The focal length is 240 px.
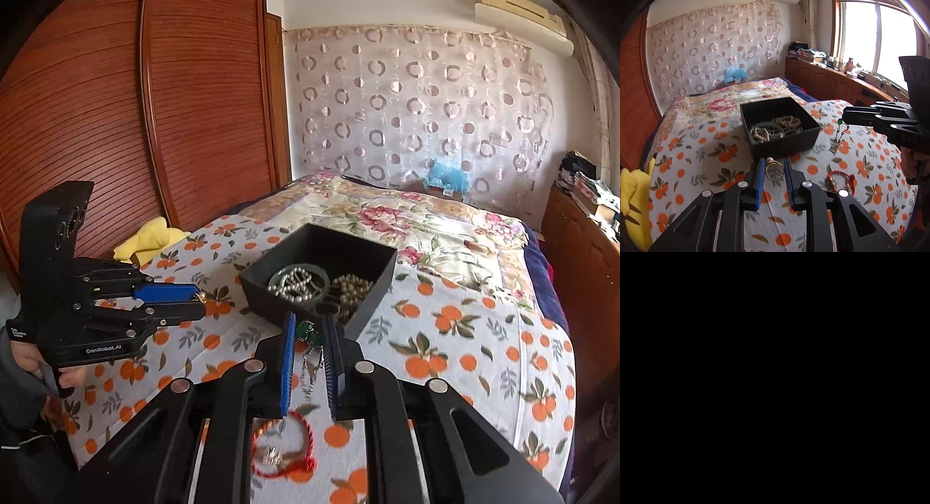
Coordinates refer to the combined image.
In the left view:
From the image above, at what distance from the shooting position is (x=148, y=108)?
59.0 centimetres

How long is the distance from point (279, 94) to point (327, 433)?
238.0 cm

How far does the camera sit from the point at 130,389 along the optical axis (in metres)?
0.183

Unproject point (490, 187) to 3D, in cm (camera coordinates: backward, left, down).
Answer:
(-143.3, -144.7, -59.4)

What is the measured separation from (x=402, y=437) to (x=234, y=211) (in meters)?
1.105

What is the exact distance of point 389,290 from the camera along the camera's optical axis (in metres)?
0.284

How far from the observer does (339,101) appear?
1718mm

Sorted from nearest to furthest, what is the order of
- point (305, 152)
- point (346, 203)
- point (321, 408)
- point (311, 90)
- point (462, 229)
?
point (321, 408) < point (462, 229) < point (346, 203) < point (311, 90) < point (305, 152)

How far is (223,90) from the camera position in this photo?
851 millimetres

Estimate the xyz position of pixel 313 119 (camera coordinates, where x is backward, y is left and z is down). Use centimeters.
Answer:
(-193.0, -4.3, -130.8)

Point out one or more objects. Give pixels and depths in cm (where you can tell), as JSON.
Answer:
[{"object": "box", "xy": [371, 302]}, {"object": "red cord bracelet", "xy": [282, 450]}, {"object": "blue packet", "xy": [445, 180], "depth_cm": 159.3}, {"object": "wooden wardrobe", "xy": [116, 116]}, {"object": "green-stone chain necklace", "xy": [308, 333]}]

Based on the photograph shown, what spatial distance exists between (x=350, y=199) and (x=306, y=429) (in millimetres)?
1207

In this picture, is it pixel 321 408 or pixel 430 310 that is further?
pixel 430 310

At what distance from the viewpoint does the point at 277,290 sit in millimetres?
265

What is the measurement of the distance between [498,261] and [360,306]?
90.4 cm

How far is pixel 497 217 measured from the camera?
3.267ft

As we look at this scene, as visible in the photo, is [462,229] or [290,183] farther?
[290,183]

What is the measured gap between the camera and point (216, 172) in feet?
3.301
